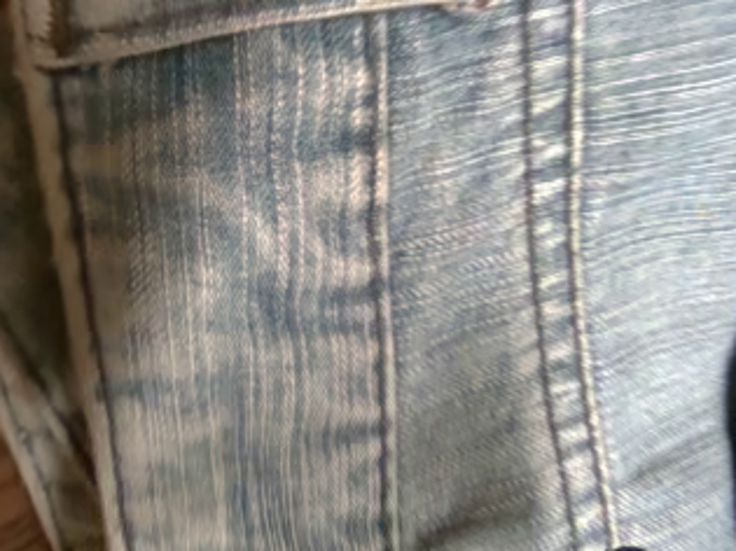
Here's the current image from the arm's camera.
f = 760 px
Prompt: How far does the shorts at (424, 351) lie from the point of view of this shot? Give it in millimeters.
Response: 136 mm

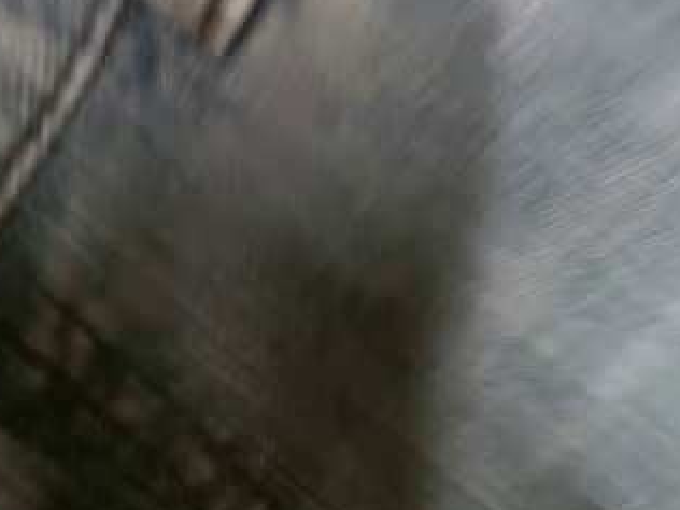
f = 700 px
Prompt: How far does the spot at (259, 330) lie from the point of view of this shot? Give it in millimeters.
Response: 96 mm

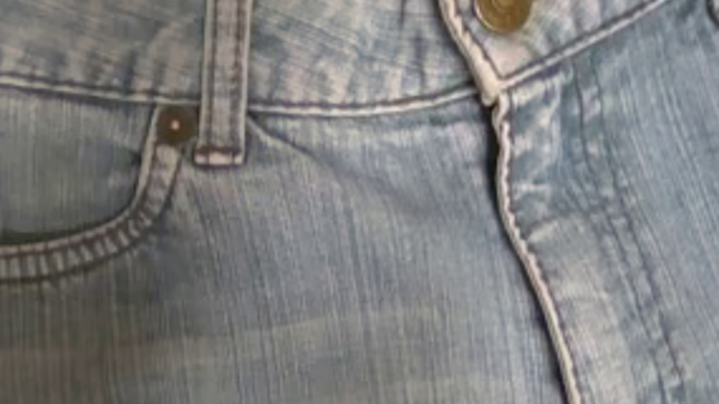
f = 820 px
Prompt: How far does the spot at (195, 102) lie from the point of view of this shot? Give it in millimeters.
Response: 223 mm

